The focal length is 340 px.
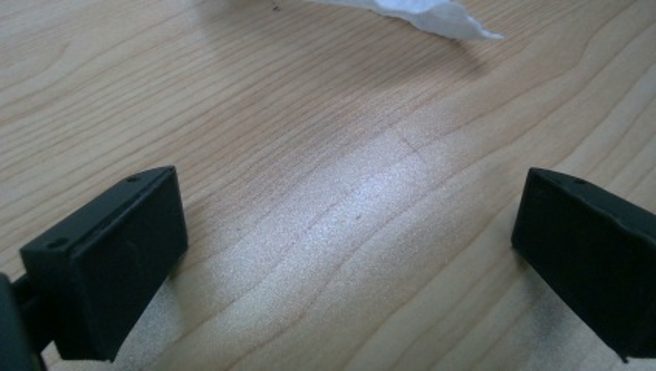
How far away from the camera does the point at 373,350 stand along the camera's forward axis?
0.275 ft

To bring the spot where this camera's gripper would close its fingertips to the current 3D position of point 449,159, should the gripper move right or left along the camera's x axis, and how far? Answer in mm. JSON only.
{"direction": "right", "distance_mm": 28}

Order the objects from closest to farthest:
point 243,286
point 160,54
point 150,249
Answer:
1. point 150,249
2. point 243,286
3. point 160,54

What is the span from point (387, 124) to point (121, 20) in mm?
108

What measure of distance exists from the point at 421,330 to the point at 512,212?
44mm

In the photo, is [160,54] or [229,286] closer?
[229,286]

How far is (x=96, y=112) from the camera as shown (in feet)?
0.363

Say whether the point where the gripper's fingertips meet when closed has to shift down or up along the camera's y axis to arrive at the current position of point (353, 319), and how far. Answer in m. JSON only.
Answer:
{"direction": "down", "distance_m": 0.027}

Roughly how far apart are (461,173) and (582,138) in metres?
0.044

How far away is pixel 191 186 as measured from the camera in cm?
10.1

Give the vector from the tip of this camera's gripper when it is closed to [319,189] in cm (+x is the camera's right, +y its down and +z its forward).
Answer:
(-1.2, -0.6, -1.3)

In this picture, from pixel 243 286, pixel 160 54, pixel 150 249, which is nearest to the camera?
pixel 150 249

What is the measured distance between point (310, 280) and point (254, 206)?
1.06 inches

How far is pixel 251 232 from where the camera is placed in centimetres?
9.5

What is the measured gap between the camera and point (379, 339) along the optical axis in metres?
0.085

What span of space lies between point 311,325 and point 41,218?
0.275ft

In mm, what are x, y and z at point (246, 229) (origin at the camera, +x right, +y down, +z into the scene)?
(-23, 12, 96)

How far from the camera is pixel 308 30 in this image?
0.412 ft

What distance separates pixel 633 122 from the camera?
0.111 m

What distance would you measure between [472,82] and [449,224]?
0.176ft

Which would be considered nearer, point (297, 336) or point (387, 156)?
point (297, 336)

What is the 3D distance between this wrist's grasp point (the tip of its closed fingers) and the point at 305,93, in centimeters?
4.3

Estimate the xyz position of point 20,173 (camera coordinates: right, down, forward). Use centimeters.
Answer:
(-9.4, -0.4, 10.2)

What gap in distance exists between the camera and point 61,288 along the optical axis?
52 mm

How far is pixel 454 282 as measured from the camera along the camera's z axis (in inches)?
3.57

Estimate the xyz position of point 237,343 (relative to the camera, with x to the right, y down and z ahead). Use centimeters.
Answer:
(-2.3, 4.0, 8.4)

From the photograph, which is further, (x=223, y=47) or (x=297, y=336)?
(x=223, y=47)
